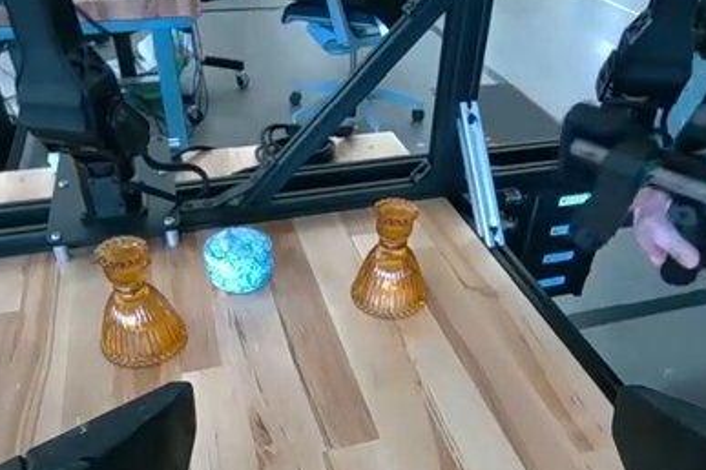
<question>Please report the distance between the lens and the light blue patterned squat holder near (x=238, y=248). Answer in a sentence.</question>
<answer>From the lens, the light blue patterned squat holder is about 53.4 cm away.</answer>
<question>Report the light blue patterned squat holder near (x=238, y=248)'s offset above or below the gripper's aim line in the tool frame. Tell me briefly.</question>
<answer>Shift 6.6 cm down.</answer>
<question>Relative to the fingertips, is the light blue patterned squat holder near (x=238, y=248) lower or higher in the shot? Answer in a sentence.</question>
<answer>In the shot, the light blue patterned squat holder near (x=238, y=248) appears higher than the fingertips.</answer>
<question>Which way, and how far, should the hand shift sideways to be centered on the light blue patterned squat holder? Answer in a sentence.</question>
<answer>Taken left-right from the claw, the light blue patterned squat holder is located 11.7 cm to the left.</answer>
